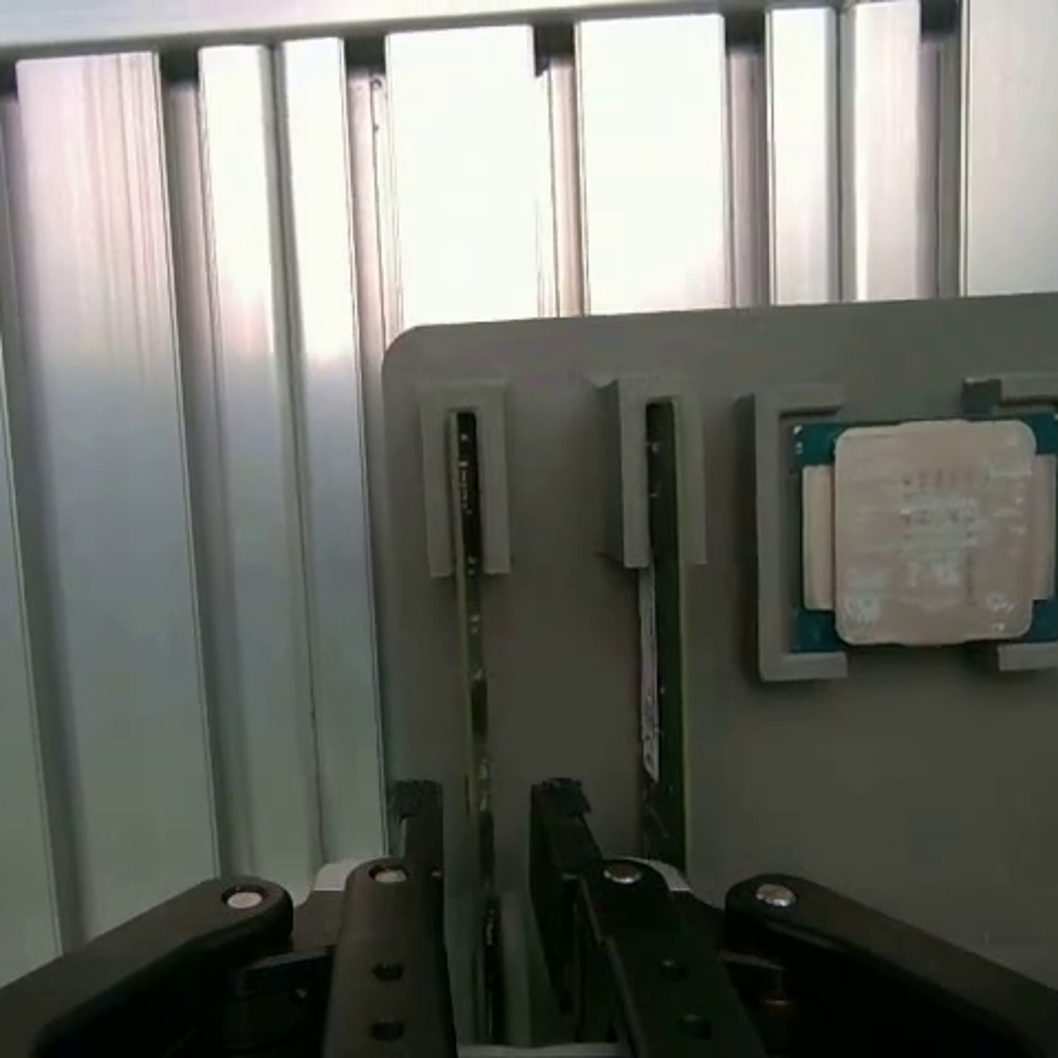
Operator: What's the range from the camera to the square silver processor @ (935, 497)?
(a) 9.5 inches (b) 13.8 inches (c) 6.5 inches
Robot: (c)
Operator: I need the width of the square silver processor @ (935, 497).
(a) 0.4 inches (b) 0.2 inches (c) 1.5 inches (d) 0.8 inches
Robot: (c)
